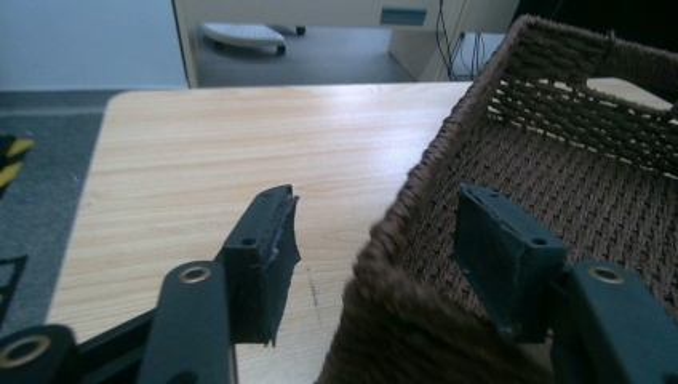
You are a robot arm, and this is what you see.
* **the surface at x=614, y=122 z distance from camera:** 13.2 inches
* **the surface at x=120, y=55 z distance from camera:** 49.3 inches
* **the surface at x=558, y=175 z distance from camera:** 12.6 inches
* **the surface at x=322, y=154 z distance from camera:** 13.3 inches
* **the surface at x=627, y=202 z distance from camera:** 11.9 inches
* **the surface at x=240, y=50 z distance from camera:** 72.3 inches
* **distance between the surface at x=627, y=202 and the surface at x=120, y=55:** 59.1 inches
